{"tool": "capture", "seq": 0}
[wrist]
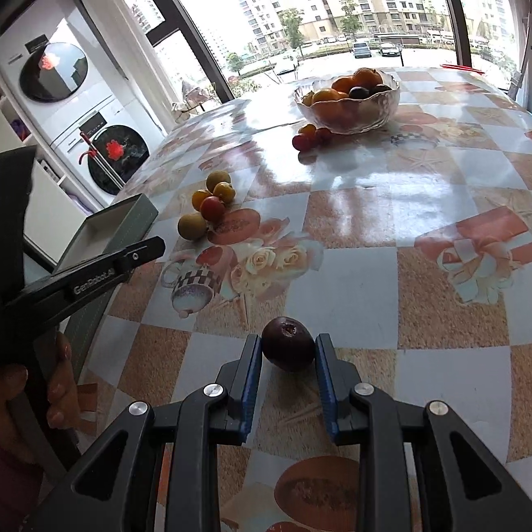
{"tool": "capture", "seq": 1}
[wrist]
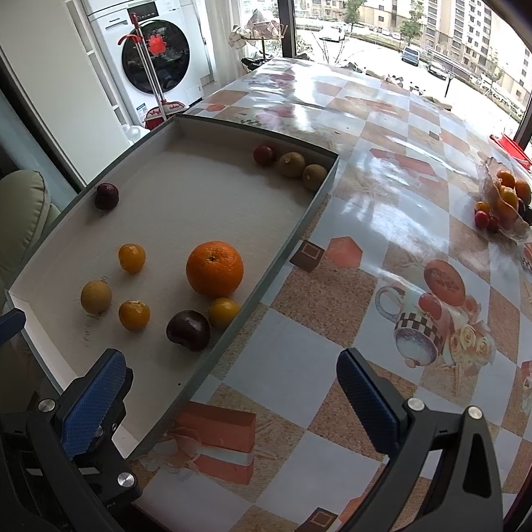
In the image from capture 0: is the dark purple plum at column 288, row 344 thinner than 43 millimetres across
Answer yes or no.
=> yes
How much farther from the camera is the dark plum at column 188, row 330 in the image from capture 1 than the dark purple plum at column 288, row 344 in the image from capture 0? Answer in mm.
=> 42
